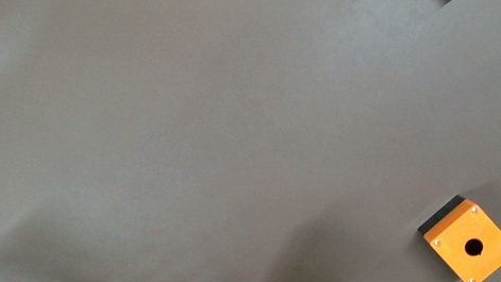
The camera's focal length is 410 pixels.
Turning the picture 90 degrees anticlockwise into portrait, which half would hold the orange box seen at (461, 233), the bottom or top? top
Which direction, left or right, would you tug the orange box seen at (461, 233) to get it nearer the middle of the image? left
